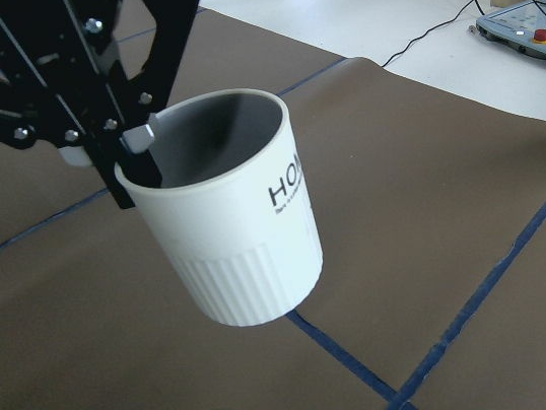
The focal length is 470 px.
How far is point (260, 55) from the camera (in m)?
0.818
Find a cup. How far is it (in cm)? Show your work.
Location: (228, 214)
Endpoints: (150, 229), (306, 190)
Apparent size = √((306 − 150)² + (229 − 190)²) = 161 px
Actual size ≈ 8.0 cm
Depth = focal length × actual size / apparent size = 470 × 8.0 / 161 = 23.4 cm
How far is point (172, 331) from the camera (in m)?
0.396
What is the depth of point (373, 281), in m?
0.424
